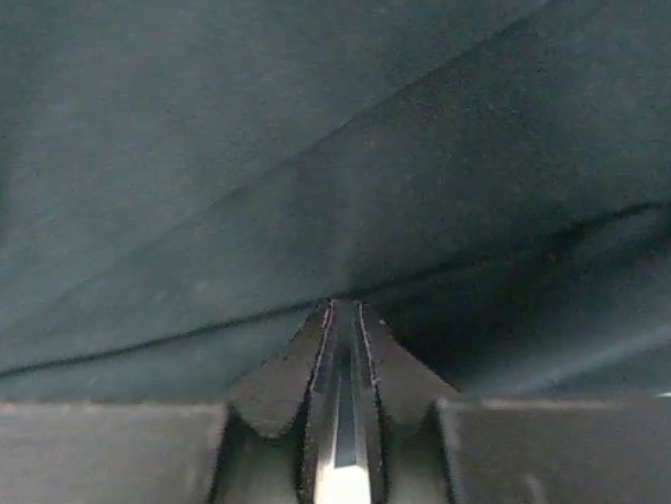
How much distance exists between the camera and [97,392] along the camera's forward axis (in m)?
0.196

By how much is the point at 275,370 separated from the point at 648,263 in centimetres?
11.2

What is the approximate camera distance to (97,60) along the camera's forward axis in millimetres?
128

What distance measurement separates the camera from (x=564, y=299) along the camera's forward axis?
0.518 ft

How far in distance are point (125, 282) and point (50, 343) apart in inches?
1.69

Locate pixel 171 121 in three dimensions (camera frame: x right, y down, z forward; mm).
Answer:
(-42, -33, 140)

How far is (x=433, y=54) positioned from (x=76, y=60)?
84 millimetres

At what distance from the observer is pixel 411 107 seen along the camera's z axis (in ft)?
0.446

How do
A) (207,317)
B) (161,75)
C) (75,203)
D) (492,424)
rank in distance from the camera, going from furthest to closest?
1. (207,317)
2. (75,203)
3. (161,75)
4. (492,424)

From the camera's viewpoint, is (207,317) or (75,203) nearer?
(75,203)

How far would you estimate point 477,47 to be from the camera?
0.416 ft

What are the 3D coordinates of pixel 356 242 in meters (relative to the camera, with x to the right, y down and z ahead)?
(0.006, -0.003, 0.157)

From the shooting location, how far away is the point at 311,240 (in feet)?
0.520

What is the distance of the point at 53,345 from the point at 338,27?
0.145m

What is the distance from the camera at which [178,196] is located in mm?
154

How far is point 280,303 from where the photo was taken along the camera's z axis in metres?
0.172

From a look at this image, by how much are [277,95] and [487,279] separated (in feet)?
0.268

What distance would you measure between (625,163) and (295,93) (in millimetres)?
87

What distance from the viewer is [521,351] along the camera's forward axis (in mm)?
164

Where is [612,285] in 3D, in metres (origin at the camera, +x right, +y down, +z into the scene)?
(0.078, 0.009, 0.152)

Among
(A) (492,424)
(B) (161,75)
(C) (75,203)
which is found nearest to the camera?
(A) (492,424)

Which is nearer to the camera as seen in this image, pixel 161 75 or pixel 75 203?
pixel 161 75

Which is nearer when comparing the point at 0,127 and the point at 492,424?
the point at 492,424
